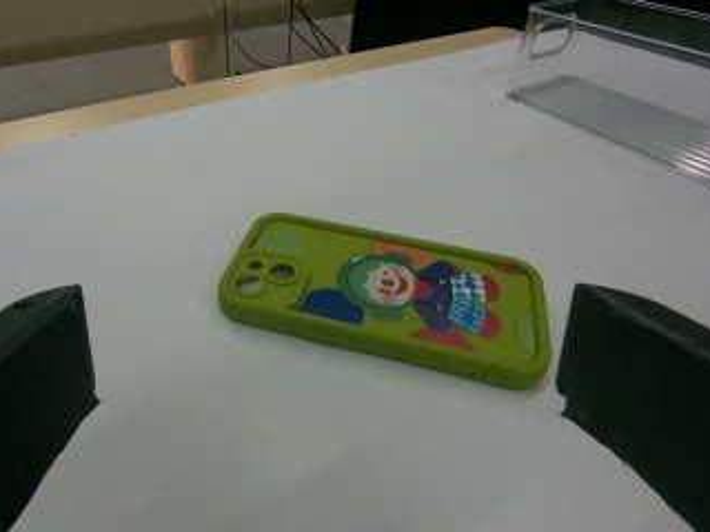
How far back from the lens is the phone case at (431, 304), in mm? ~228 millimetres
